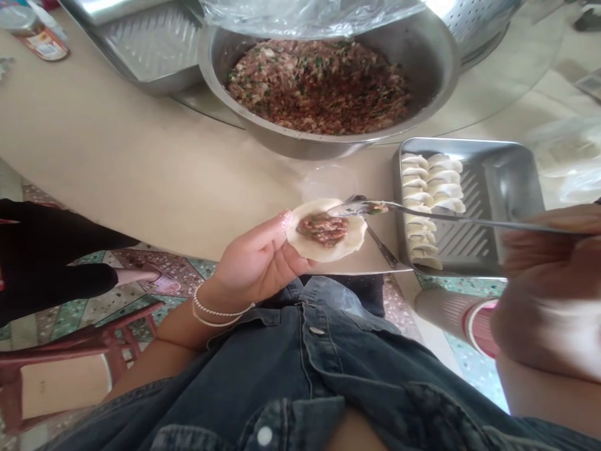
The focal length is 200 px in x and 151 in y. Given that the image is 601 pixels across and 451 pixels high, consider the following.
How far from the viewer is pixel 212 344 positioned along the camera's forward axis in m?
0.213

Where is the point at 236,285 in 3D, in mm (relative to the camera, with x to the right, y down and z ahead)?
(-49, 61, 146)

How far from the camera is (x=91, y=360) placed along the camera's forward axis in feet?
1.854

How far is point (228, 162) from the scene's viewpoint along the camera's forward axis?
29.5cm

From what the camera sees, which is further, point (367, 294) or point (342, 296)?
point (367, 294)

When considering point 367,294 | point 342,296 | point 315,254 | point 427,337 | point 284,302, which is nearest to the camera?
point 315,254

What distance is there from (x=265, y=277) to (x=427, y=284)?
49.83 inches

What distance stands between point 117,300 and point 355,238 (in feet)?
4.387

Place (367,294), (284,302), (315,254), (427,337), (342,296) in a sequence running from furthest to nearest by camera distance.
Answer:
(427,337), (367,294), (342,296), (284,302), (315,254)

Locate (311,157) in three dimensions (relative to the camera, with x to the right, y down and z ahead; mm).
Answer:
(14, -128, 281)

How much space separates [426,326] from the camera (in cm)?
112.0

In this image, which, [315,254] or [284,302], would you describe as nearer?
[315,254]

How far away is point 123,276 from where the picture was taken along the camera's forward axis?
940 millimetres

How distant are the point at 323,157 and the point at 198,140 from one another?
0.197 meters

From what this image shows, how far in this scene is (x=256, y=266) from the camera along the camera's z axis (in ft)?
0.488

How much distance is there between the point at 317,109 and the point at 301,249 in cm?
27.4

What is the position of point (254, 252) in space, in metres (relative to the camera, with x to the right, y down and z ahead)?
(-0.035, 0.027, 0.145)

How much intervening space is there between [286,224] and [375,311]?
457 millimetres

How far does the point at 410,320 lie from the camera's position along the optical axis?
110.8cm

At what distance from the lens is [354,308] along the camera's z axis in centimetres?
40.9

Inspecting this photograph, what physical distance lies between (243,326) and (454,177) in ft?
1.322

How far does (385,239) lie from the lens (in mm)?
311

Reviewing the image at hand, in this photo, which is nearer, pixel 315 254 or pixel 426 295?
pixel 315 254
